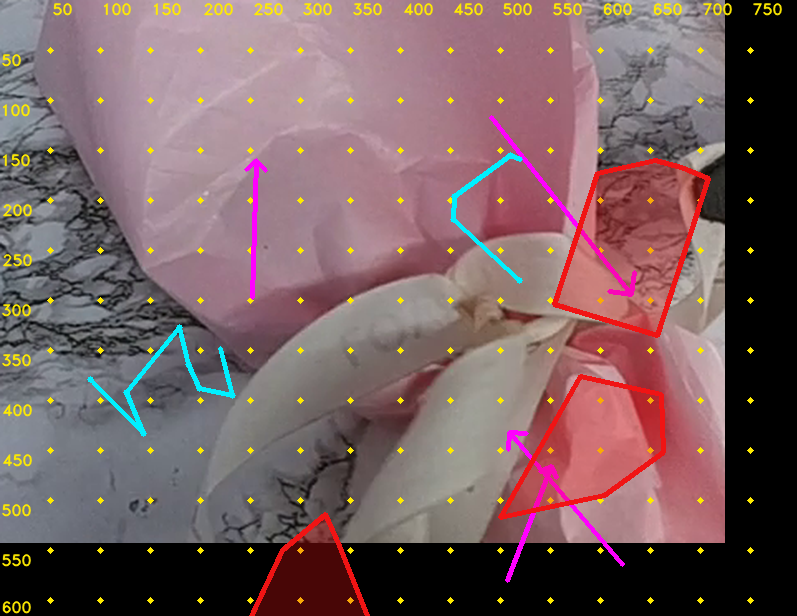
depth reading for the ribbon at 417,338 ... 15.6 cm
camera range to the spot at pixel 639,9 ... 40.8 cm
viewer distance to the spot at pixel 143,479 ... 18.4 cm
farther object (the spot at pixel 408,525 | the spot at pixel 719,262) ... The spot at pixel 719,262
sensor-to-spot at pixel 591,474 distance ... 13.4 cm
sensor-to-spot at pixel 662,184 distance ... 29.2 cm
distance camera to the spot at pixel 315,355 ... 15.4 cm
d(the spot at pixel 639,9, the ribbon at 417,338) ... 41.8 cm
